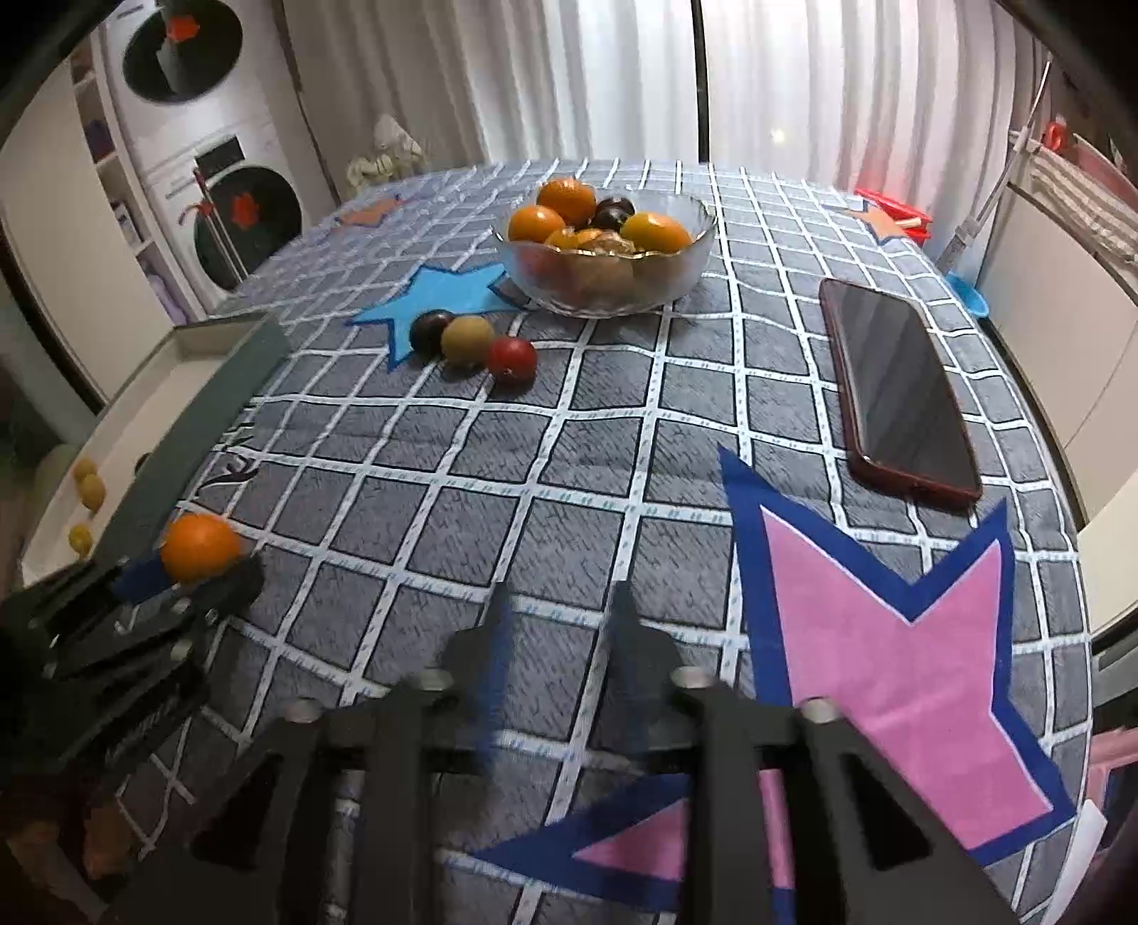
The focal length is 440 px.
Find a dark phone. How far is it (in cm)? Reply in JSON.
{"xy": [907, 438], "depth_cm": 14.7}
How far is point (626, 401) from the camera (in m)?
0.182
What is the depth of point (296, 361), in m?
0.248
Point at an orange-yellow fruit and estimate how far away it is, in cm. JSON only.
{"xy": [649, 229], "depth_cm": 18.4}
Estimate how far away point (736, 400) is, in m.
0.179
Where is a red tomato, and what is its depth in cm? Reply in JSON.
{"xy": [511, 361], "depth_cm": 18.8}
